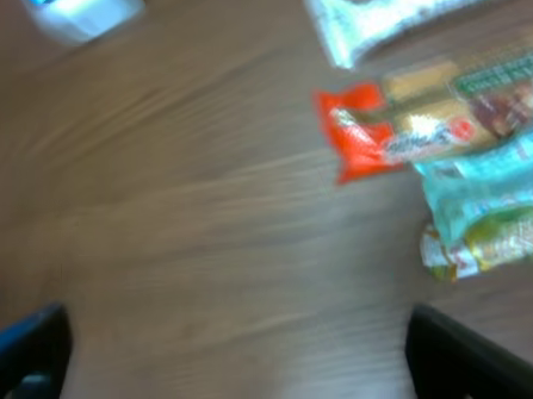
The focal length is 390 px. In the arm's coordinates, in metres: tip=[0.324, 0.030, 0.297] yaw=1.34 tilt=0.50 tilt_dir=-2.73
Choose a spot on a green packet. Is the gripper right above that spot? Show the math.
Green packet: at (525, 197)
Spot straight below the gripper: (335, 209)
Error right in the picture ≈ 0.147 m
Error up in the picture ≈ 0.019 m
Picture right, in the arm's axes = (cos(yaw), sin(yaw)) = (cos(1.34), sin(1.34)) = (0.229, 0.973)
Picture up, in the arm's axes = (-sin(yaw), cos(yaw)) = (-0.973, 0.229)
Move = error right × picture right + error up × picture up = 0.147 × (0.229, 0.973) + 0.019 × (-0.973, 0.229) = (0.015, 0.147) m
Goal = tip + move = (0.324, 0.030) + (0.015, 0.147) = (0.339, 0.177) m
Distance to move = √(0.015² + 0.147²) = 0.148 m
Lined up (within 0.02 m)? 0.148 ≥ 0.02, so no
